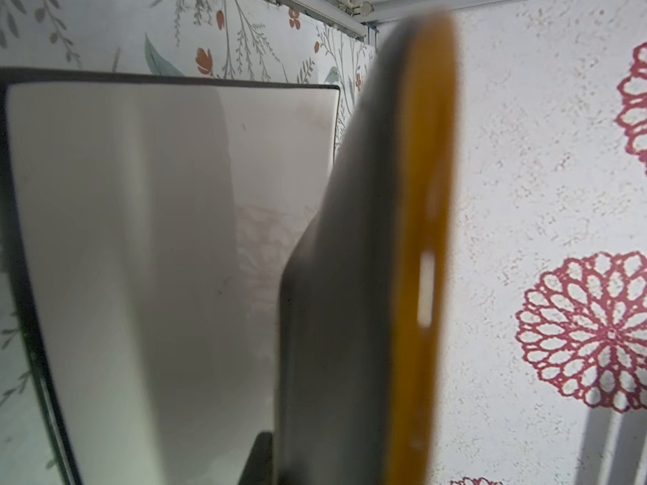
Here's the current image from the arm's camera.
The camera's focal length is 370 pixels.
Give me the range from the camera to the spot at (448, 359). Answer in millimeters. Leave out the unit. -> 588
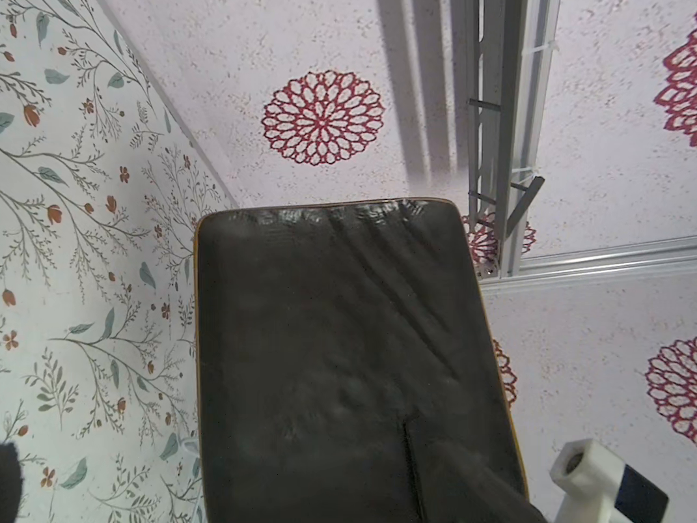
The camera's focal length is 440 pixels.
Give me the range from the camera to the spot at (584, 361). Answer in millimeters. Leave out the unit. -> 913
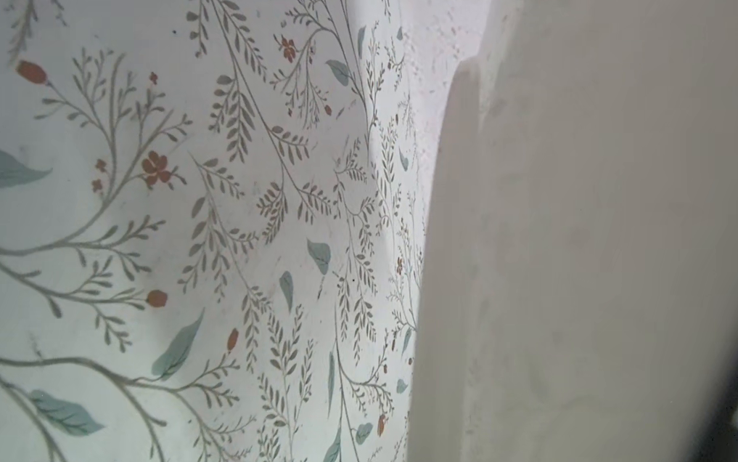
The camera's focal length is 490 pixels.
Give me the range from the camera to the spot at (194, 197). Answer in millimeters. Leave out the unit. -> 225
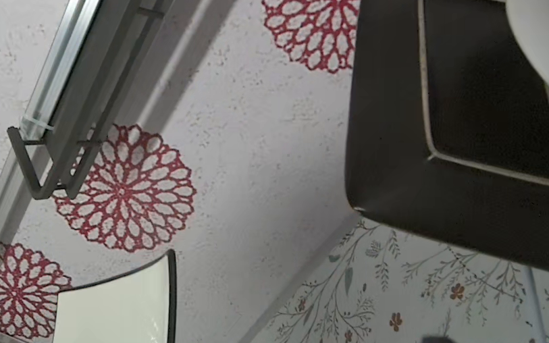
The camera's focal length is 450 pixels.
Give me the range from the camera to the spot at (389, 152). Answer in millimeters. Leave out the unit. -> 245
